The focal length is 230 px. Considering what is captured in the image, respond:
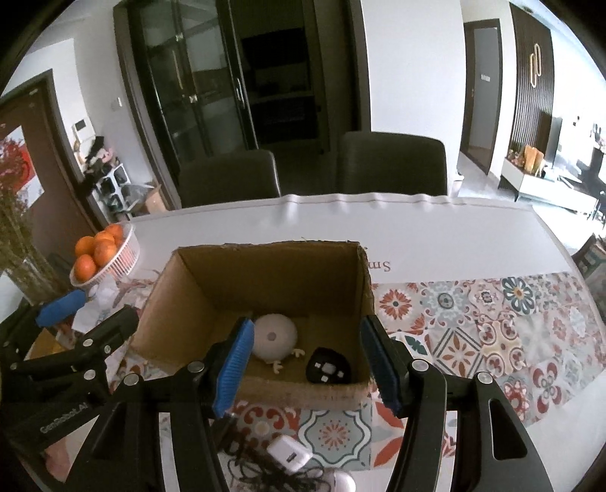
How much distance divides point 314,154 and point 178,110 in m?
1.036

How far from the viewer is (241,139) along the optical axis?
1.352 metres

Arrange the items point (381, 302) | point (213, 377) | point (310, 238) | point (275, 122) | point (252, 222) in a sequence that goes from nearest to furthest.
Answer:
point (213, 377) → point (381, 302) → point (310, 238) → point (252, 222) → point (275, 122)

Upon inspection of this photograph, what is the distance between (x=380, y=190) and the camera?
708 mm

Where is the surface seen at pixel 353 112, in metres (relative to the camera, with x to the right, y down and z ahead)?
(0.297, -0.945, 1.254)

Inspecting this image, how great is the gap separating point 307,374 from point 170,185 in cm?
183.1

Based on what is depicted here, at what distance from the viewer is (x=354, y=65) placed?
3.148 feet

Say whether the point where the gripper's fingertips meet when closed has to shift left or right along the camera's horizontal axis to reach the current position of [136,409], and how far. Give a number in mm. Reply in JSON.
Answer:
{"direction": "left", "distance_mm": 54}

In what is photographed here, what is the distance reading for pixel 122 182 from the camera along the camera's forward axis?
1.370 metres

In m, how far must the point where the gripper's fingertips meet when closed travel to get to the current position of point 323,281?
0.147

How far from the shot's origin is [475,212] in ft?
1.580

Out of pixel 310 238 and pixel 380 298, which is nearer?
pixel 380 298

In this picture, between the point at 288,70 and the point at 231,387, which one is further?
the point at 288,70

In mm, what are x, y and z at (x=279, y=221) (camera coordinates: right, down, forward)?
(-62, -90, 533)

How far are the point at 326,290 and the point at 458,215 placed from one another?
42.2 centimetres

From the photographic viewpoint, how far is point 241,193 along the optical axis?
649 millimetres

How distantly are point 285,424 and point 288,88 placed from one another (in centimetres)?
160.6

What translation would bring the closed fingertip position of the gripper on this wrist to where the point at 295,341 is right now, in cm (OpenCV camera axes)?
(-1.6, 7.4, 17.4)

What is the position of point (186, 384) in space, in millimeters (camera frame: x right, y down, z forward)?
(-40, 41, 62)

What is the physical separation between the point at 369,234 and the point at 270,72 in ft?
4.364

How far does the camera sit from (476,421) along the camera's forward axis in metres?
0.046

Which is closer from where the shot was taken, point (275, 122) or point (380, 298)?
point (380, 298)

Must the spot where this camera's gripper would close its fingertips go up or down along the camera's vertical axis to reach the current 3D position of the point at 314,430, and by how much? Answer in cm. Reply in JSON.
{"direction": "down", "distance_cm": 17.1}

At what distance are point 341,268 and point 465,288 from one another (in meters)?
0.257

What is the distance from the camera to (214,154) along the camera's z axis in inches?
56.59

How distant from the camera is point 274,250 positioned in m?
0.246

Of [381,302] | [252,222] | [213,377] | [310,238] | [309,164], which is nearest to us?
[213,377]
